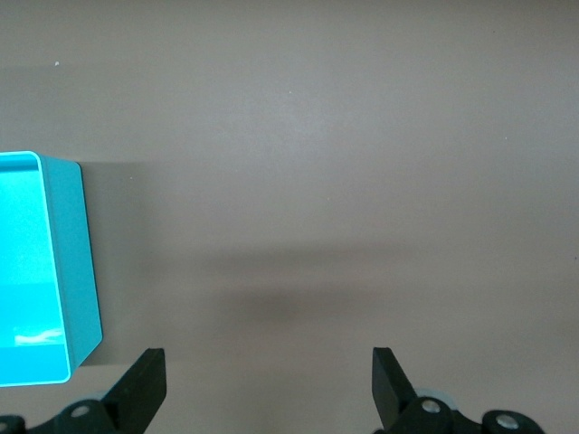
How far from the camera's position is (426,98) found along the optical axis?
1.757 ft

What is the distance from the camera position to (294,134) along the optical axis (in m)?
0.543

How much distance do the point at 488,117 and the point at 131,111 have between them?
1.815ft

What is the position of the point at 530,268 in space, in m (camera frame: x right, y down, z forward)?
(0.393, 0.079, 0.573)

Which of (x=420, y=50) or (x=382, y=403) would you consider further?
(x=420, y=50)

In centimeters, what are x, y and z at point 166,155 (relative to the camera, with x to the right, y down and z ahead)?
(-19.8, -10.2, 54.8)

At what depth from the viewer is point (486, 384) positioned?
601 mm

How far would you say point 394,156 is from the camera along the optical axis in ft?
1.797

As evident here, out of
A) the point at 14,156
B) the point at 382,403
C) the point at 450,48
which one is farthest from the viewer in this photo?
the point at 450,48

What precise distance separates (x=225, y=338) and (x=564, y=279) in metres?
0.573

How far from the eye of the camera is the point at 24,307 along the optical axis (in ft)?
1.906

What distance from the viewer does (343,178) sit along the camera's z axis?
553mm

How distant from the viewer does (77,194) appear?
0.535m

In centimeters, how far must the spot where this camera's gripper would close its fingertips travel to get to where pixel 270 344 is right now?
45.2

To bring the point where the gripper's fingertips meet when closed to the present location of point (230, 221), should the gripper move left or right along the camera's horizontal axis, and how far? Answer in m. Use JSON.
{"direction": "left", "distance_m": 0.089}

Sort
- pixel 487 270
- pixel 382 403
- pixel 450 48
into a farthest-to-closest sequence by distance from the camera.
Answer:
pixel 487 270 > pixel 450 48 > pixel 382 403

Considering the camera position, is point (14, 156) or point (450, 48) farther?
point (450, 48)

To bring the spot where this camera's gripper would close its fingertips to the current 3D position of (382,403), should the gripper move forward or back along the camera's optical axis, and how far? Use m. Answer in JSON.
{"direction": "back", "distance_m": 0.035}

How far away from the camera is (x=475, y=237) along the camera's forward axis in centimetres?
56.5

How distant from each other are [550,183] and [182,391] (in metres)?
0.701

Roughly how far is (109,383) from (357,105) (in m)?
0.625

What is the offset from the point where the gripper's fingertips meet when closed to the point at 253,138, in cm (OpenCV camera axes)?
(-4.9, -19.0, 38.0)

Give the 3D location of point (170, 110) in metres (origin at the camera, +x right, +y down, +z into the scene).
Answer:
(-0.188, -0.170, 0.538)

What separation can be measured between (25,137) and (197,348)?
43.4 centimetres

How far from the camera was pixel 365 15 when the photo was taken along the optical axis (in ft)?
1.704

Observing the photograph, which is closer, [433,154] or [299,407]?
[433,154]

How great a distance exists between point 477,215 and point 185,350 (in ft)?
1.741
